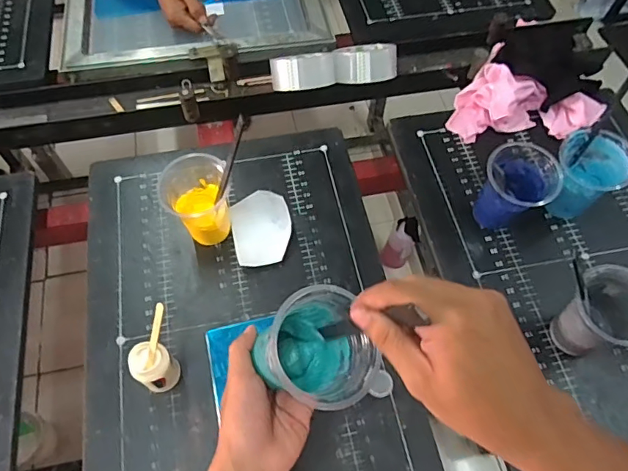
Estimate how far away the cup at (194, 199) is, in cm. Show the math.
Endpoints: (202, 152), (202, 245)
Actual span ≈ 12.5 cm
Apparent span = 245 - 152 = 93 px
Focal length ≈ 480 px
Distance from the camera = focal length * actual span / apparent span = 480 * 12.5 / 93 = 64.5 cm
